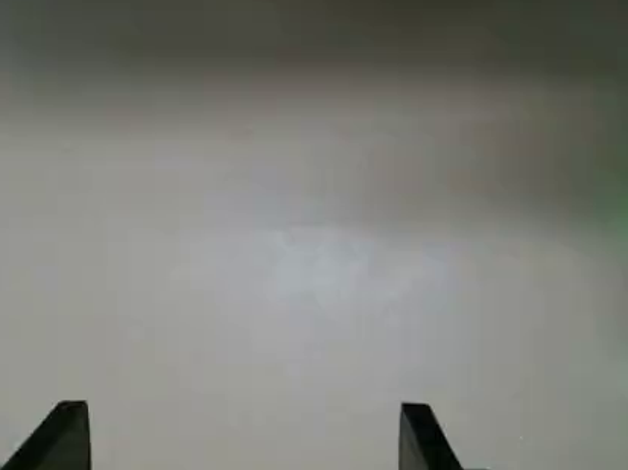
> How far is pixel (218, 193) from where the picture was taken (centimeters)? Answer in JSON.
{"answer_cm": 49.4}
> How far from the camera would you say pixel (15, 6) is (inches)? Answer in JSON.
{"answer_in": 17.0}
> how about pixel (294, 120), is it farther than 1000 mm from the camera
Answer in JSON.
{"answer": false}
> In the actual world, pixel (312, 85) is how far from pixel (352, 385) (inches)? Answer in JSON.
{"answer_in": 10.8}
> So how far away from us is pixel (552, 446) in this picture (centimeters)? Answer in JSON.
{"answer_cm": 62.3}
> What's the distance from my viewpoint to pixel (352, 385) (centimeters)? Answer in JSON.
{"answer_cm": 55.6}
